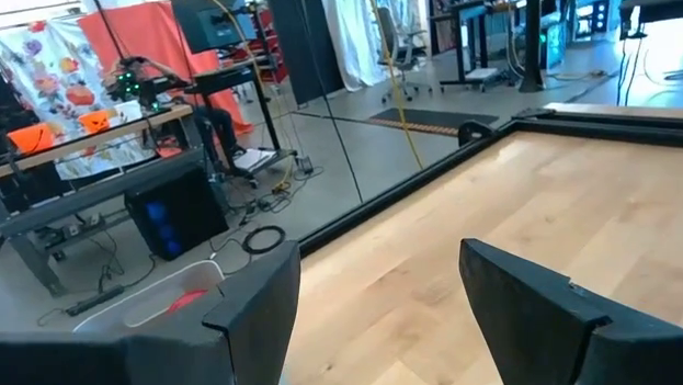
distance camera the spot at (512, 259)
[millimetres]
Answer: Looks like 88 millimetres.
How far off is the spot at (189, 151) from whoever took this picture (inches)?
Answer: The spot at (189, 151) sits about 99.0 inches away.
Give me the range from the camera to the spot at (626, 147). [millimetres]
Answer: I'd say 554 millimetres.
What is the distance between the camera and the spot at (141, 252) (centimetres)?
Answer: 247.0 centimetres, roughly.
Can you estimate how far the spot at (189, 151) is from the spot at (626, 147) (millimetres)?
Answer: About 2497 millimetres apart.
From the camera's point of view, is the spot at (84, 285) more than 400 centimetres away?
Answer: no
